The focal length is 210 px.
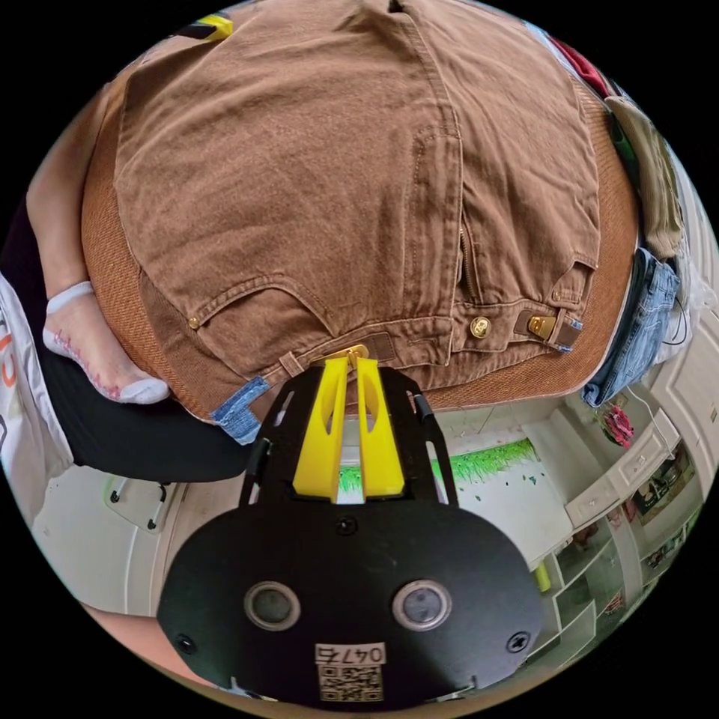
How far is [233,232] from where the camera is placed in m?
0.17

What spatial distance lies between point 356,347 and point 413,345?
75mm

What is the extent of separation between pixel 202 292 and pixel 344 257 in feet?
0.55

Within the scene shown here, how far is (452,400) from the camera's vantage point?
1.252 feet

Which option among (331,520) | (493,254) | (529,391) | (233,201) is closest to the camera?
(331,520)

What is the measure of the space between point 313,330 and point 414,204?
17.8 cm

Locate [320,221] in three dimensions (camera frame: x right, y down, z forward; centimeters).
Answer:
(-4.1, -13.8, 17.3)

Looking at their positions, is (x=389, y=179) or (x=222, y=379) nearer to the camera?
(x=389, y=179)

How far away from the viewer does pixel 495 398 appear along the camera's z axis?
39.9 centimetres

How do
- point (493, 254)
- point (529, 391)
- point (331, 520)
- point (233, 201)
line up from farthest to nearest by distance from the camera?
point (529, 391) > point (493, 254) > point (233, 201) > point (331, 520)

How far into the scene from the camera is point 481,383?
0.36m

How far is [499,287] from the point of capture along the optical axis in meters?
0.22

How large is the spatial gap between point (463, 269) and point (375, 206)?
127 mm

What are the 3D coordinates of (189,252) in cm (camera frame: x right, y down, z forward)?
(-18.9, -12.3, 16.3)

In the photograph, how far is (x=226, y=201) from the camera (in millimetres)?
146

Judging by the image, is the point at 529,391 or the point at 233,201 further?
the point at 529,391

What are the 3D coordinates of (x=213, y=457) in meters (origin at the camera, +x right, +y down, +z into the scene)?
(-0.295, 0.183, 0.330)

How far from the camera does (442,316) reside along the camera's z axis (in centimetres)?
23.9

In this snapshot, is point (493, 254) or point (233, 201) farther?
point (493, 254)

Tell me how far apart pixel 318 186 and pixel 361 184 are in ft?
0.13

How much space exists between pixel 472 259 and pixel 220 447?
1.670 ft

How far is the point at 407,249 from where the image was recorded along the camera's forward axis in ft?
0.64

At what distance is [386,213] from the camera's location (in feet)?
0.56
